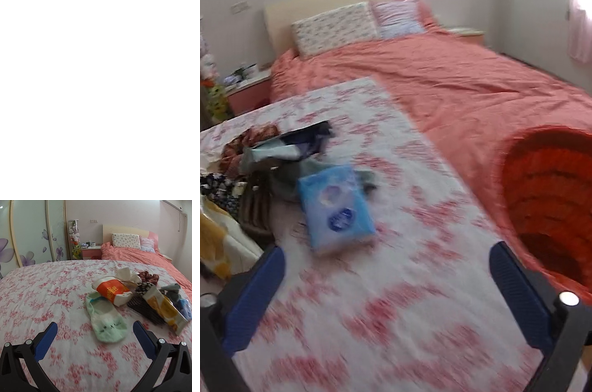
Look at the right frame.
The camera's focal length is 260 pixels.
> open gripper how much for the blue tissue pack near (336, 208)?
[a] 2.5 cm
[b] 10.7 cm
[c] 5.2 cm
c
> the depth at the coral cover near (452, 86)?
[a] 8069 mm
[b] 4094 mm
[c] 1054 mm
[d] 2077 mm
c
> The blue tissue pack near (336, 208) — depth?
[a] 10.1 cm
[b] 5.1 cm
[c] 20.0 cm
c
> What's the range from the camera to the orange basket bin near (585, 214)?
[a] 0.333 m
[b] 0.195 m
a
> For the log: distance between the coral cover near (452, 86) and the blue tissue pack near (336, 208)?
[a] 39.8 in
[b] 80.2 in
a
